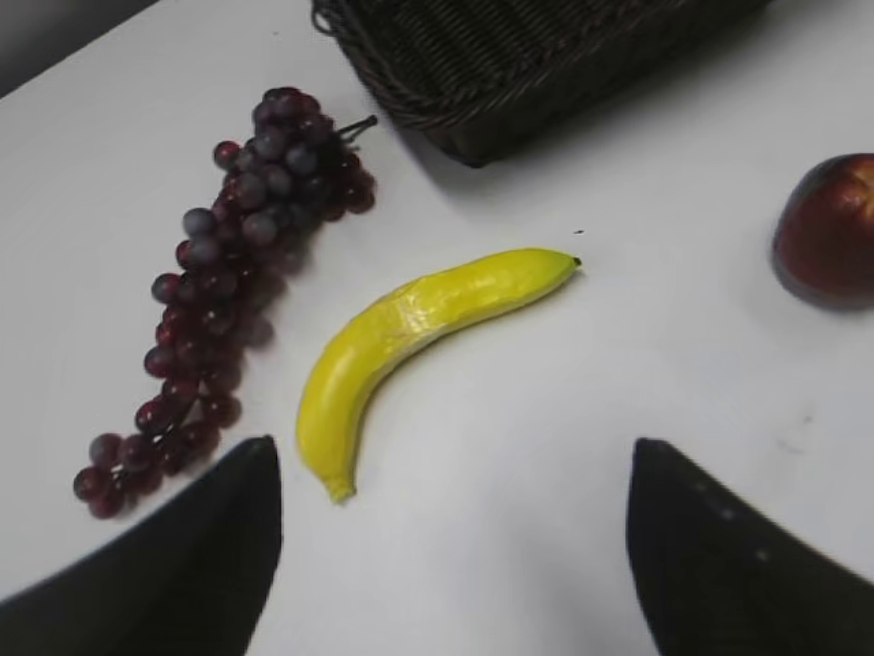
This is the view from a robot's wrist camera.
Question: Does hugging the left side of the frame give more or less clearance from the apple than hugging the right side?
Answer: more

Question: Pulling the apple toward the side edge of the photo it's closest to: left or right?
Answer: right

